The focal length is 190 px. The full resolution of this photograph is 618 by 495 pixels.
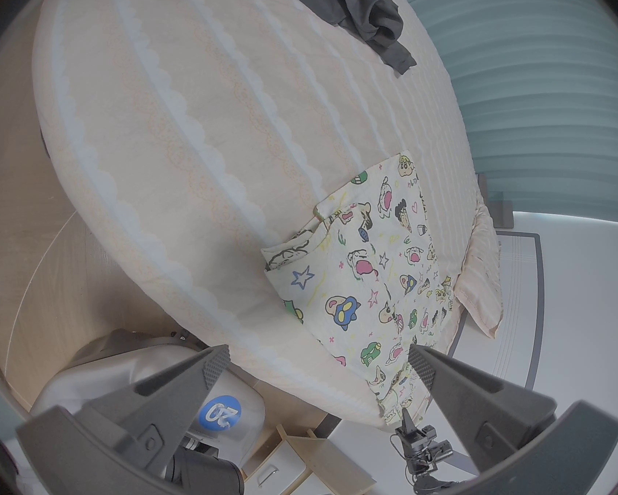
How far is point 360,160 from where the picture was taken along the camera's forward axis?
23.1cm

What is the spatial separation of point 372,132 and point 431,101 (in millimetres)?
433

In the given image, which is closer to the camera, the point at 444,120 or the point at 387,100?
the point at 387,100

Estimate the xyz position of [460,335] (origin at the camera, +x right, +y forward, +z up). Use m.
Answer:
(0.778, 0.733, -0.444)

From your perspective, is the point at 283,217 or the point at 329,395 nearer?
the point at 283,217

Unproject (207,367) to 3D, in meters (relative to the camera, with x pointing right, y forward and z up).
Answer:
(-0.043, 0.065, -0.050)

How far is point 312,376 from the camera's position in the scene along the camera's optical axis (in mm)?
208

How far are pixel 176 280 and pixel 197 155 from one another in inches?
3.82

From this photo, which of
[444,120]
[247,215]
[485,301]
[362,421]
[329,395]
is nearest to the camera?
[247,215]

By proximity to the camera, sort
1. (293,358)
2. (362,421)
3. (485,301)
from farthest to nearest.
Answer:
(485,301), (362,421), (293,358)

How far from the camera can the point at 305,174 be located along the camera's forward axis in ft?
0.606

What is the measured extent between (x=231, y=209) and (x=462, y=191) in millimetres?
868

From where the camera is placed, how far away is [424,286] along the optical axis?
37.8 cm

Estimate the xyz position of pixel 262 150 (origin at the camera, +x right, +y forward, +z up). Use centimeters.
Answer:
(-4.2, 15.7, 8.7)

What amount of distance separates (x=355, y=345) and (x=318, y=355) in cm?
6.2

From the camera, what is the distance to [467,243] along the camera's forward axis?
0.688 metres

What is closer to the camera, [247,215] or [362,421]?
[247,215]

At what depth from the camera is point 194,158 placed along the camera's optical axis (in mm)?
125

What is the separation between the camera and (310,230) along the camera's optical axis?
18.9 centimetres

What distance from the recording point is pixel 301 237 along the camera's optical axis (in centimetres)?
15.1

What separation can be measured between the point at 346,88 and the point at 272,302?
0.932 ft

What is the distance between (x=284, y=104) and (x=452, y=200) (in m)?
0.613

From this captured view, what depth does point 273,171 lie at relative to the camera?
0.540 feet
